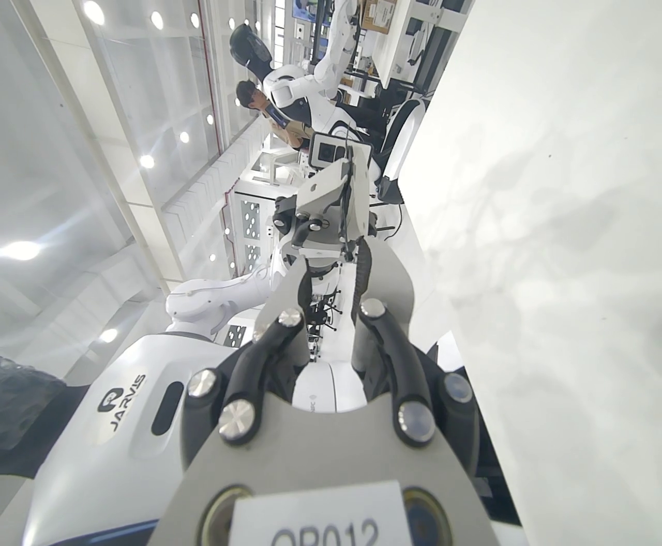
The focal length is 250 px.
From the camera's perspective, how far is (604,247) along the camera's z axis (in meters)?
0.158

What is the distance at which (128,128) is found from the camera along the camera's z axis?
2993 mm

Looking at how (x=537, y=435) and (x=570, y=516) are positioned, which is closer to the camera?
(x=570, y=516)

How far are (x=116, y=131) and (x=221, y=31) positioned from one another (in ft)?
10.317

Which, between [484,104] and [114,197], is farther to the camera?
[114,197]

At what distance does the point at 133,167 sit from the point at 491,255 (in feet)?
14.378

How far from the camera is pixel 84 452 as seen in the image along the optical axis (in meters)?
0.295

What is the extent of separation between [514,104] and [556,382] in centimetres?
27.7

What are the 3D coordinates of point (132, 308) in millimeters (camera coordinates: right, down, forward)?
(-3678, 869, 4148)

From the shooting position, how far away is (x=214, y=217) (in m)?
5.127

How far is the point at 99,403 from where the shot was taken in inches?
13.15

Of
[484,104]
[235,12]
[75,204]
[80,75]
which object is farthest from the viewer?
[235,12]

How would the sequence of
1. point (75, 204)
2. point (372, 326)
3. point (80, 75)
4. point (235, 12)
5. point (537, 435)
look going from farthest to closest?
1. point (235, 12)
2. point (75, 204)
3. point (80, 75)
4. point (537, 435)
5. point (372, 326)

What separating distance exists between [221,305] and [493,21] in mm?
701

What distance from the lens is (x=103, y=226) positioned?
350.7 centimetres

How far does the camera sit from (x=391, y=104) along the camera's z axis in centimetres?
234.6

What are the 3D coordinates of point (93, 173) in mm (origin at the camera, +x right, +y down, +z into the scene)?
(-3387, -1220, 3204)

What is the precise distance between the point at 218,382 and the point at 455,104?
47.4 centimetres

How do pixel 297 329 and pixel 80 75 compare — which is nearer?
pixel 297 329

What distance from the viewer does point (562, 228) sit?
18.7 cm

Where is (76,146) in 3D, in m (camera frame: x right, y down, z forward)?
(-3.346, -1.475, 2.941)

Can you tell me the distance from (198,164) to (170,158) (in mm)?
677

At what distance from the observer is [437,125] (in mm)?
419
